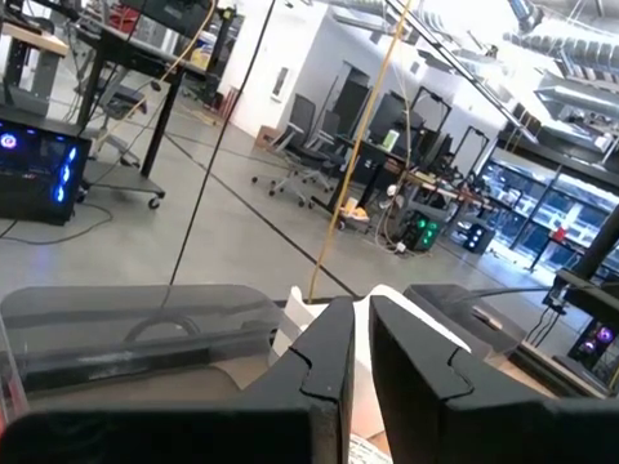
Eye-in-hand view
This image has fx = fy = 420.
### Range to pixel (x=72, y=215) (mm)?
2319 millimetres

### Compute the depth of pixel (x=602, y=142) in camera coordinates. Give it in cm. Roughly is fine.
454 centimetres

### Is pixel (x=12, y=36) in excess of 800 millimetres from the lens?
yes

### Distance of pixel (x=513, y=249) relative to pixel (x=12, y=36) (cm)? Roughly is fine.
502 centimetres

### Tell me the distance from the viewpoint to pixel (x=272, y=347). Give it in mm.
417 millimetres

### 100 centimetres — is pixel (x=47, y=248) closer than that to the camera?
no

